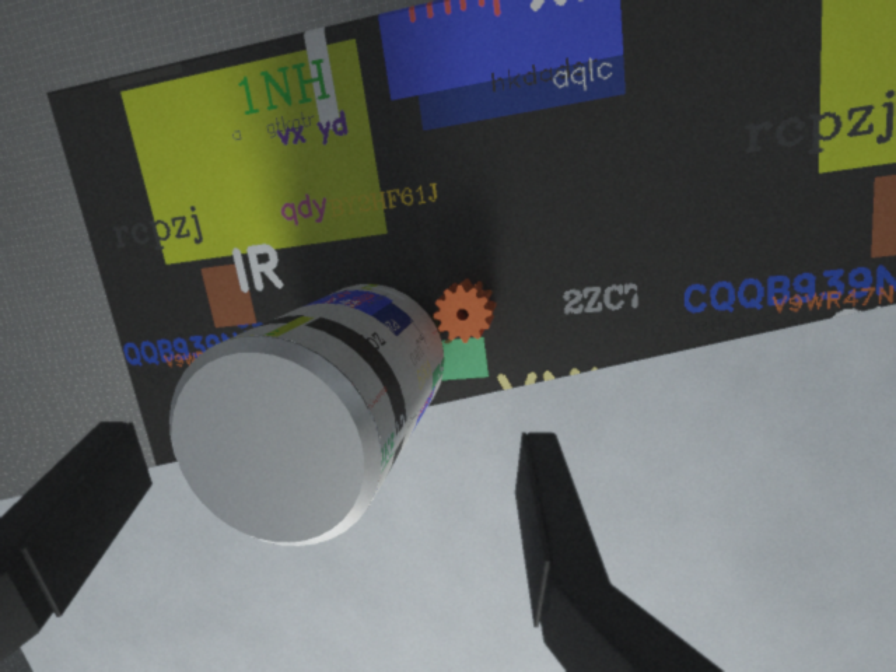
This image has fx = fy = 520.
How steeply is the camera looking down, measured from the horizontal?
roughly 72 deg
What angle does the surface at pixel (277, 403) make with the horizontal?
roughly 0 deg
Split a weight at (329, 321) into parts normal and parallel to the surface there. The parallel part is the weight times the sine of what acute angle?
roughly 90 deg
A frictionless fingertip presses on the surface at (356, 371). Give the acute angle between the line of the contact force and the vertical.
roughly 90 deg
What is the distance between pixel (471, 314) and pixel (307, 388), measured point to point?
roughly 10 cm
